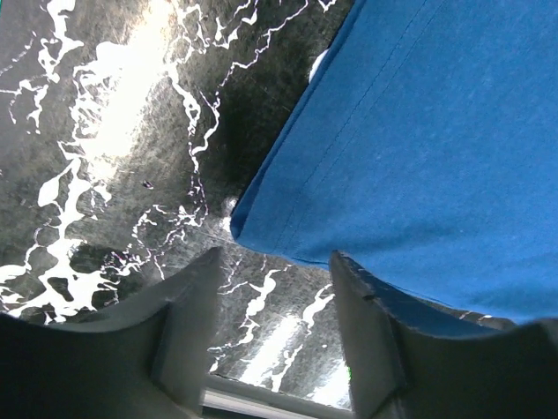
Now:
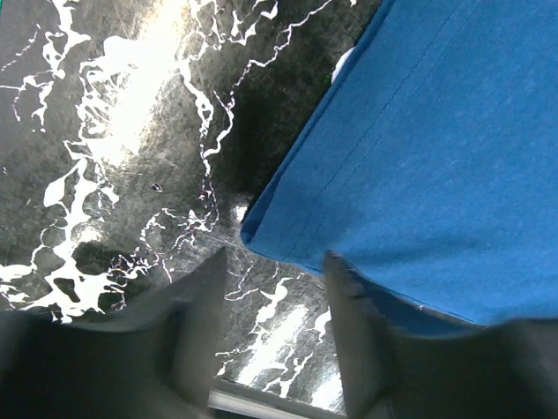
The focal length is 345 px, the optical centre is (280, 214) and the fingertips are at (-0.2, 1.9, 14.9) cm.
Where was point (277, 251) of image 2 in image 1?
[264, 243]
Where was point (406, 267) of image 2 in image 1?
[387, 255]
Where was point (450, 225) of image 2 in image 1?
[425, 213]
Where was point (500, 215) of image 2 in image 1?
[470, 203]
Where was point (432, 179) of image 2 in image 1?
[406, 170]
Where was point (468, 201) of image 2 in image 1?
[440, 190]
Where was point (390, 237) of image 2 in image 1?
[370, 227]
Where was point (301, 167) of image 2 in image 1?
[283, 161]
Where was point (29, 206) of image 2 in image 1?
[24, 207]
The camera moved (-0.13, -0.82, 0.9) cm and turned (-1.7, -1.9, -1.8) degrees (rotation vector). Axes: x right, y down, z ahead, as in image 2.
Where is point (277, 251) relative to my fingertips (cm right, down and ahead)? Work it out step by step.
Same point in image 1: (264, 243)
Lens distortion: small
Corrected for the turn = (264, 243) rotated by (1.7, 1.9, 1.8) degrees = (275, 232)
Disparity in y = 232 - 251 = -19 px
Pixels from centre = 232 - 214 = 18 px
Depth = (focal length · move down - pixels from centre · move ahead) / disparity = (345 · (-0.82) - 18 · 0.9) / (-19) = (-282.9 - 16.2) / (-19) = -299.1 / (-19) = 15.7 cm
Right of the camera = (x - centre x) · depth / focal length = (277 - 280) · 15.7 / 345 = -0.1 cm
Down from the camera = (y - centre y) · depth / focal length = (251 - 214) · 15.7 / 345 = 1.7 cm
Offset = (right, down, depth) - fingertips = (-0.1, 1.7, 15.7) - (-0.2, 1.9, 14.9) = (0.1, -0.2, 0.8) cm
Would closing now pinch that exact spot? maybe
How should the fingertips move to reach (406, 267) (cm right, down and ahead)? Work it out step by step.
Same point in image 1: (387, 255)
Lens distortion: small
Corrected for the turn = (387, 255) rotated by (1.7, 1.9, 1.8) degrees = (398, 249)
Disparity in y = 249 - 267 = -18 px
Pixels from centre = 249 - 214 = 35 px
Depth = (focal length · move down - pixels from centre · move ahead) / disparity = (345 · (-0.82) - 35 · 0.9) / (-18) = (-282.9 - 31.5) / (-18) = -314.4 / (-18) = 17.5 cm
Right of the camera = (x - centre x) · depth / focal length = (406 - 280) · 17.5 / 345 = 6.4 cm
Down from the camera = (y - centre y) · depth / focal length = (267 - 214) · 17.5 / 345 = 2.7 cm
Offset = (right, down, depth) - fingertips = (6.4, 2.7, 17.5) - (-0.2, 1.9, 14.9) = (6.6, 0.8, 2.6) cm
Would closing now pinch that exact spot? no
